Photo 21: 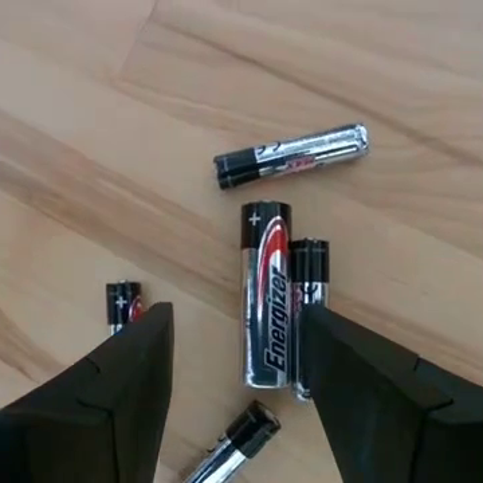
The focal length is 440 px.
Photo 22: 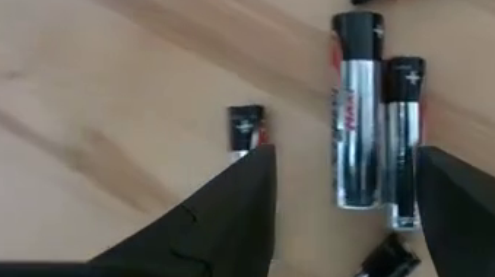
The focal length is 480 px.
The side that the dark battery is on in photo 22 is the right.
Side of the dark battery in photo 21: left.
